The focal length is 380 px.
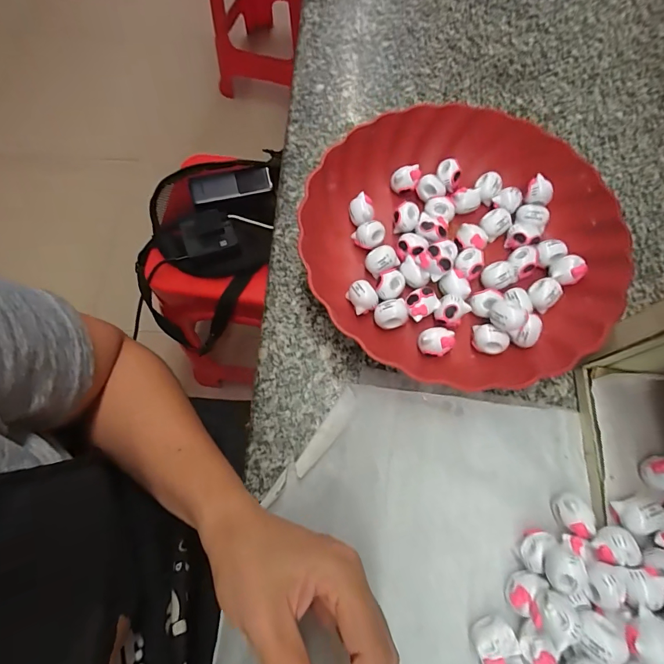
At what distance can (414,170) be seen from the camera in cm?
34.1

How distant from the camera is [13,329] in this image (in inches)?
7.77

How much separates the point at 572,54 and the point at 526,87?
7.8 centimetres

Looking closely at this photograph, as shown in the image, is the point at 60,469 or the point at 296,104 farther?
the point at 296,104

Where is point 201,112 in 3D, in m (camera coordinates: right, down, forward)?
(-0.703, -1.186, 2.074)

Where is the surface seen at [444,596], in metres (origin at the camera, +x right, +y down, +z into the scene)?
(0.071, 0.166, 0.241)

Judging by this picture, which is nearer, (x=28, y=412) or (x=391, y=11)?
(x=28, y=412)

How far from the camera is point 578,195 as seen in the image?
12.50 inches

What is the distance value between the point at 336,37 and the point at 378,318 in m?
0.356

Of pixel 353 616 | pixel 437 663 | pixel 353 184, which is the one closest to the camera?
pixel 353 616

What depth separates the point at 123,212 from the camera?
5.648 feet

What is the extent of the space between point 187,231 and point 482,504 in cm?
56.5

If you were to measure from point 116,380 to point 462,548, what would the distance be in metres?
0.274

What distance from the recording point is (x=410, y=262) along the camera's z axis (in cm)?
30.6

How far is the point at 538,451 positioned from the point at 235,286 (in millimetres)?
473

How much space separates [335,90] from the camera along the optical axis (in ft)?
1.334

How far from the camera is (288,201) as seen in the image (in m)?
0.357

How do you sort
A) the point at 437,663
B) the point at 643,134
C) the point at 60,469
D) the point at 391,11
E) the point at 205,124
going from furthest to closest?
1. the point at 205,124
2. the point at 391,11
3. the point at 643,134
4. the point at 437,663
5. the point at 60,469

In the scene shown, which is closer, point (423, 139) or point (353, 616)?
point (353, 616)

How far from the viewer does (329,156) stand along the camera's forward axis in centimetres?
31.3

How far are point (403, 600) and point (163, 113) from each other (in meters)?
2.516

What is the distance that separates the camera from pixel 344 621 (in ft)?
0.526

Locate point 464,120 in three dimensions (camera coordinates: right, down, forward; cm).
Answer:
(11.6, -18.4, 33.5)
